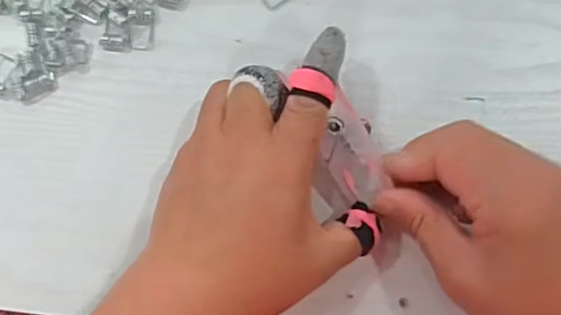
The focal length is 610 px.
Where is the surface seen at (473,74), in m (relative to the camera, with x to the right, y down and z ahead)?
(0.102, -0.045, 0.327)

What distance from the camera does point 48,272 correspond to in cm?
33.2

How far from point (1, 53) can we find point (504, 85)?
0.910ft

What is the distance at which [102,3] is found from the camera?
1.105 ft

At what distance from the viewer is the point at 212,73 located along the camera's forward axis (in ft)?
1.10

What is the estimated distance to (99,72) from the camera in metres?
0.34

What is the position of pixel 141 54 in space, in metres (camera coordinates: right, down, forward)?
(-0.078, -0.058, 0.338)

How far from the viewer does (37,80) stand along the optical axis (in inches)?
13.17

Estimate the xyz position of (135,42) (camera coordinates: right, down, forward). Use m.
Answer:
(-0.081, -0.065, 0.338)

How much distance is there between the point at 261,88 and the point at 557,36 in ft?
0.54

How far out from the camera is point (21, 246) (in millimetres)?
335

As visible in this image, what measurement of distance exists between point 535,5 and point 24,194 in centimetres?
29.6

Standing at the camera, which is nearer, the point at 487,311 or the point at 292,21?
the point at 487,311

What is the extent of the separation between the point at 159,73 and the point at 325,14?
3.84 inches

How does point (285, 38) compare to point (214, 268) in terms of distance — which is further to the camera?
point (285, 38)

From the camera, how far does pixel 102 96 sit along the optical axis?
1.105 ft

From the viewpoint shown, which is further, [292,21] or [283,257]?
[292,21]

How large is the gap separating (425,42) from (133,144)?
0.17 m

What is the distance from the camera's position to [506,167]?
267 millimetres

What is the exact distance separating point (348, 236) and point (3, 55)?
21.5 cm

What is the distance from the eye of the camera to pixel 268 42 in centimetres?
33.6
